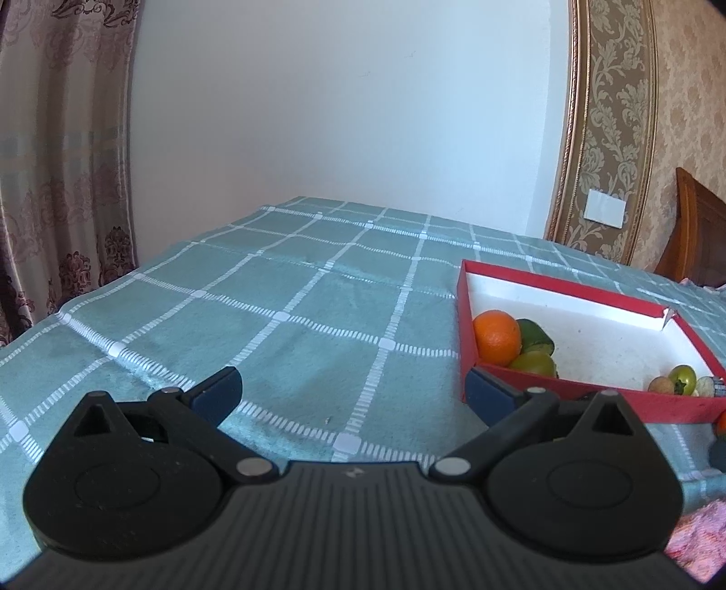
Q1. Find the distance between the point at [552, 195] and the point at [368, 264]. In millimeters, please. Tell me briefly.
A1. Around 684 mm.

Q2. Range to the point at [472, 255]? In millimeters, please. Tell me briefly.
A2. Roughly 485 mm from the viewpoint.

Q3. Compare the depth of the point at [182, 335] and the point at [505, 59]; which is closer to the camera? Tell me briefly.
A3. Should be the point at [182, 335].

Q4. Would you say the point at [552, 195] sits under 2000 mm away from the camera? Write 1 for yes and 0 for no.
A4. 1

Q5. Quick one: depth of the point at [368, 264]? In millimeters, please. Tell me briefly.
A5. Close to 403 mm.

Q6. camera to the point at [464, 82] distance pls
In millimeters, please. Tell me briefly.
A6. 745 mm, roughly.

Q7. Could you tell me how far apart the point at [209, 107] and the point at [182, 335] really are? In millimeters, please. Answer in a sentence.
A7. They're about 784 mm apart.

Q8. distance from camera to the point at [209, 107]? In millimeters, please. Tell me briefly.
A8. 761 mm.

